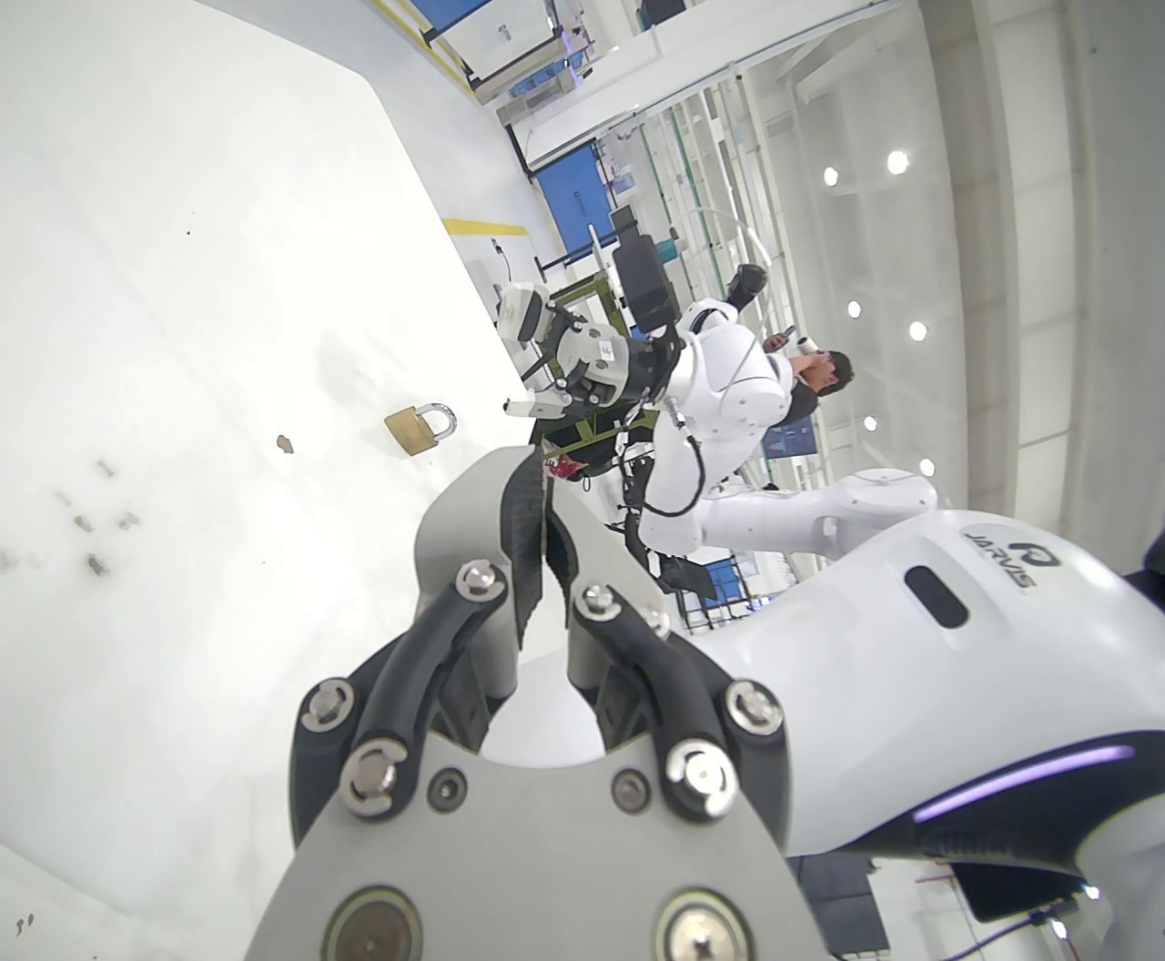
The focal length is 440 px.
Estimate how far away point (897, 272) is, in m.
4.204
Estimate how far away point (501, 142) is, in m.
4.929
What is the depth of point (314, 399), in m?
0.335
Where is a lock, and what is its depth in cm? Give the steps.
Location: (420, 429)
Endpoints: (413, 405), (432, 447)
Apparent size = √((432 − 413)² + (447 − 405)²) = 46 px
True size ≈ 4.2 cm
Depth = focal length × true size ÷ apparent size = 440 × 4.2 ÷ 46 = 40.2 cm
